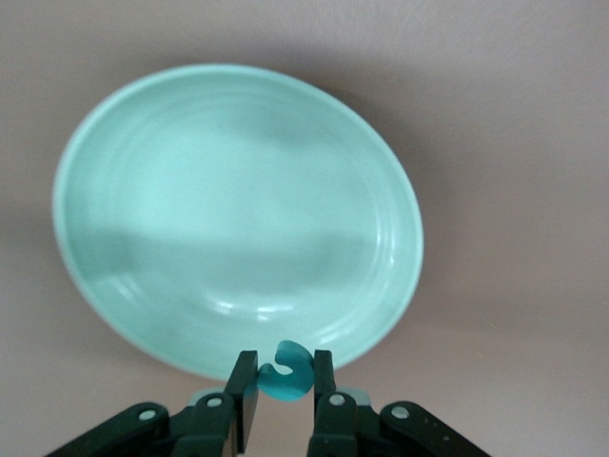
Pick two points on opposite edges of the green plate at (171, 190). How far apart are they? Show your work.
Physical span ~ 19.1 cm
Opposite edges: (57, 240), (416, 199)
Span in the image = sqrt((416 - 57)**2 + (240 - 199)**2) = 361 px
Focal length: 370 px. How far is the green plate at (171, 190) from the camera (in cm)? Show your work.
Distance = focal length * physical span / span in the image = 370 * 19.1 / 361 = 19.6 cm
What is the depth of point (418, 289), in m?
0.242
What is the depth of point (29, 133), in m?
0.201
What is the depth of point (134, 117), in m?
0.178
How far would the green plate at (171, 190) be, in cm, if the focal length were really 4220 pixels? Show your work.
Distance = focal length * physical span / span in the image = 4220 * 19.1 / 361 = 223.3 cm
